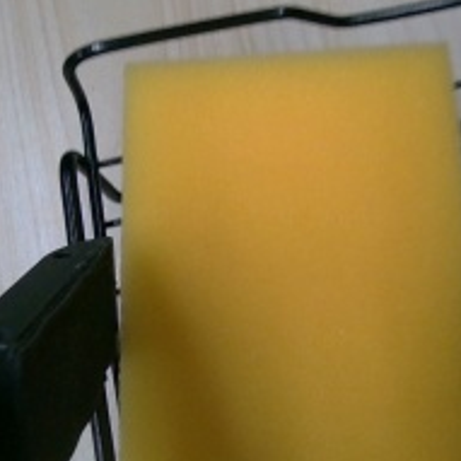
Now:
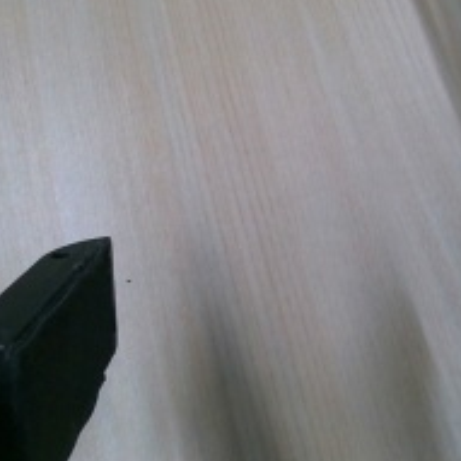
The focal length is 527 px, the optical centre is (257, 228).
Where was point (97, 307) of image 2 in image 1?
on the gripper
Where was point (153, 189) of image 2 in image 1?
out of view
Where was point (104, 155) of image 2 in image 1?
out of view
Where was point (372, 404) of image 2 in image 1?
out of view
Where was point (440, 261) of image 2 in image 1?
out of view
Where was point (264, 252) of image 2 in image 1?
out of view
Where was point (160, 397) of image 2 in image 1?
out of view
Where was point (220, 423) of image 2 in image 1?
out of view
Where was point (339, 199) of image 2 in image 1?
out of view
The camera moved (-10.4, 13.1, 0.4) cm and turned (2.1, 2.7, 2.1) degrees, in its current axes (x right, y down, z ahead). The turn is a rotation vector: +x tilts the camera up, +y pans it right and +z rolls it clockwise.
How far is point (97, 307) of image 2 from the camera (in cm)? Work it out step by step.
Same point in image 1: it moves with the camera, so can't triangulate
Depth by eye ~ 8.7 cm
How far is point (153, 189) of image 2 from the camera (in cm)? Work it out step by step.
Same point in image 1: out of view, so can't triangulate
Depth by eye ~ 14.0 cm
